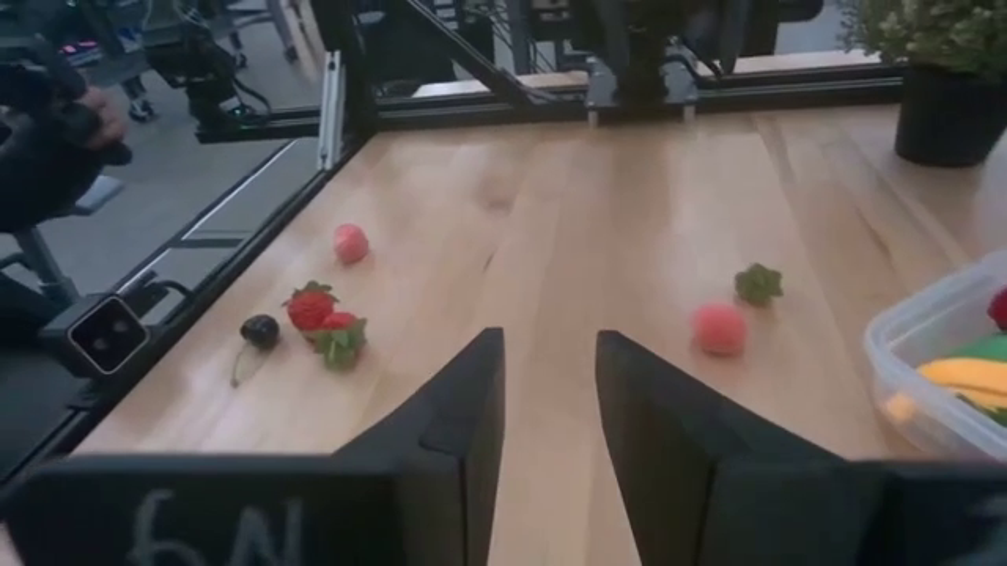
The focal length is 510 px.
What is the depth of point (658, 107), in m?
0.59
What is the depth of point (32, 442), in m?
0.34
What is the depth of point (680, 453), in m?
0.07
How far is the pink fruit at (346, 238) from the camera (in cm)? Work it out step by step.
Physical size ≈ 3.5 cm
Opposite edges: (340, 225), (358, 260)
Apparent size = sqrt((358 - 340)^2 + (260 - 225)^2) = 39 px
Depth = focal length * physical size / apparent size = 510 * 3.5 / 39 = 45.8 cm
